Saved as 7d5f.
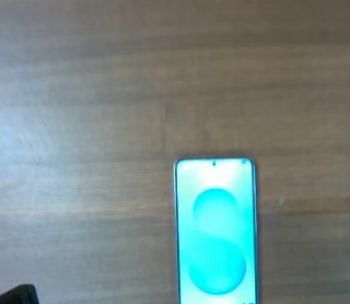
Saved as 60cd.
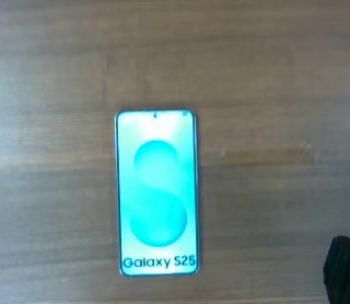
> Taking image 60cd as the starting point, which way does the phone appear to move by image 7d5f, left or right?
right
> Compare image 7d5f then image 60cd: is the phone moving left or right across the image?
left
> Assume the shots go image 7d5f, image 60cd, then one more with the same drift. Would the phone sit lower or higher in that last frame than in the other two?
higher
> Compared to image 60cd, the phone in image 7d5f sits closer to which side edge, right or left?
right
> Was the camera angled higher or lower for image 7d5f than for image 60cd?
higher
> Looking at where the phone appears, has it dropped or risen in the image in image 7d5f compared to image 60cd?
dropped
